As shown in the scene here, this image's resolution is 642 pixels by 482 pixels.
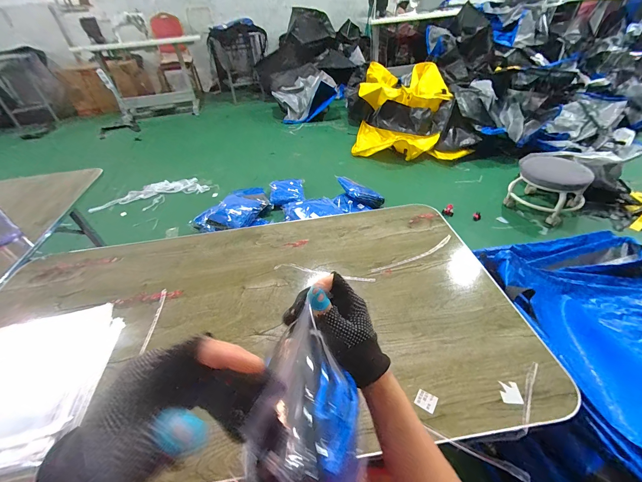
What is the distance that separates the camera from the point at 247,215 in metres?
1.492

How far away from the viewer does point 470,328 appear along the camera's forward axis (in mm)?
540

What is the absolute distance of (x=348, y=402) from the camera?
24.8 cm

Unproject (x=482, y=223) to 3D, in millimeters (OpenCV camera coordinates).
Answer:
(857, -93, 1496)

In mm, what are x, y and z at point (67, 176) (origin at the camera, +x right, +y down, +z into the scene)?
(-918, -233, 1023)

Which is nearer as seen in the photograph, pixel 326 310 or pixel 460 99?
pixel 326 310

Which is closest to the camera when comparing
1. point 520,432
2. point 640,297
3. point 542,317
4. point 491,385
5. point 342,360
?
point 342,360

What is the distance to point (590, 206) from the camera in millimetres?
1465

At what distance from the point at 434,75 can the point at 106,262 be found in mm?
2556

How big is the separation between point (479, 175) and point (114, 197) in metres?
2.330

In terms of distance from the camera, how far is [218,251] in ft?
2.530

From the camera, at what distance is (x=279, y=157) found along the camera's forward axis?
2.129 meters

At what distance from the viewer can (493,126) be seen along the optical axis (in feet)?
6.381

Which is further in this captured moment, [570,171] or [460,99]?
[460,99]

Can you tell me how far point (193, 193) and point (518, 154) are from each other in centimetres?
212.7

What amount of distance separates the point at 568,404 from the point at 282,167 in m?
1.917

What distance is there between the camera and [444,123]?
2.101 m

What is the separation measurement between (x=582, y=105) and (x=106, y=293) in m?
2.971

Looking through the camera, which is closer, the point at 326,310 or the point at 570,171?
the point at 326,310

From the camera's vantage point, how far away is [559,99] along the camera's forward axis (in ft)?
6.272

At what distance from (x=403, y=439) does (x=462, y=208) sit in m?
1.563

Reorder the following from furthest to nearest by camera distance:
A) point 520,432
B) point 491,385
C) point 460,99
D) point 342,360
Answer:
point 460,99 → point 491,385 → point 520,432 → point 342,360

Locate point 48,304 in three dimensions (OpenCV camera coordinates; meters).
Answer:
(-0.634, 0.149, 0.657)
